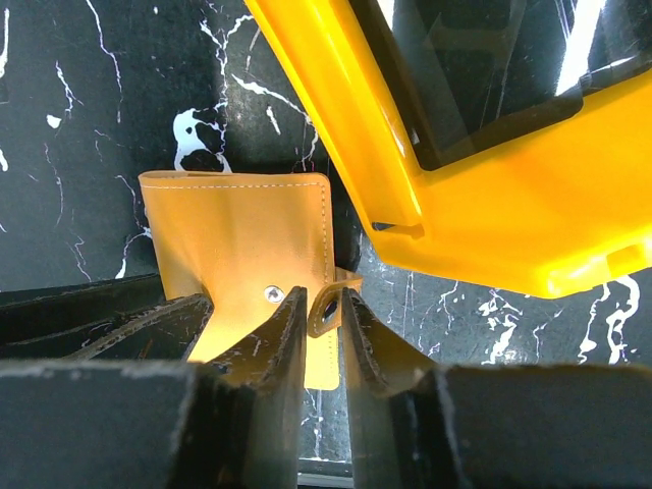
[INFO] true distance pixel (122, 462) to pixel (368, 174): 0.10 m.
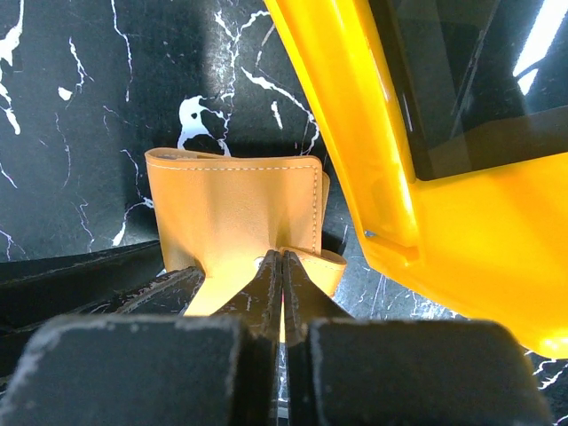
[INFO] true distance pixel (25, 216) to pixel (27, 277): 0.08 m.
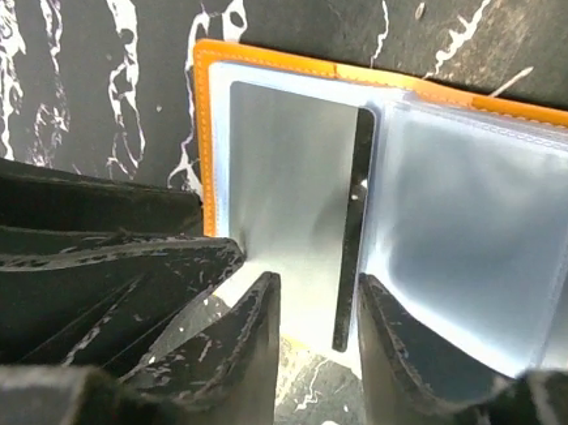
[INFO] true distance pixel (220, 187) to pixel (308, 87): 0.06 m.
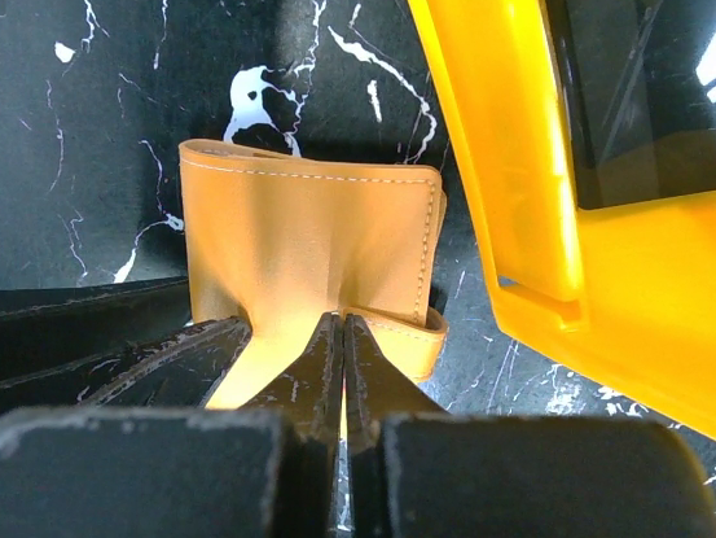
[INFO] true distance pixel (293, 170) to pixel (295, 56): 0.03 m.
